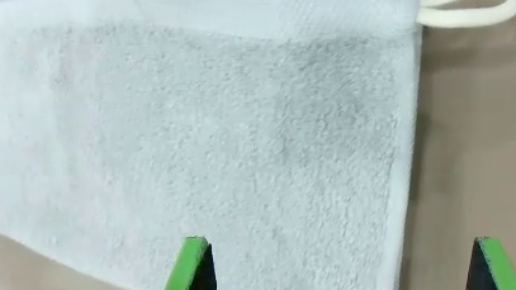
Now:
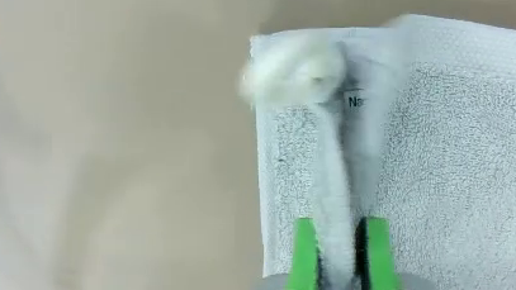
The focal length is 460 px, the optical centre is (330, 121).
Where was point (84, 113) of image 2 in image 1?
out of view
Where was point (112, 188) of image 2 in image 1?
out of view
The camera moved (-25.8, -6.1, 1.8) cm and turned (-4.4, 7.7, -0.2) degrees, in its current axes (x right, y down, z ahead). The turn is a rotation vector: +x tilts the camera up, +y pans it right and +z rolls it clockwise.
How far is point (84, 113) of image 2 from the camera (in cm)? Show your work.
In image 1: out of view, so can't triangulate
Depth ≈ 22.6 cm
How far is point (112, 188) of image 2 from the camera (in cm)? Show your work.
In image 1: out of view, so can't triangulate
Depth ≈ 23.5 cm
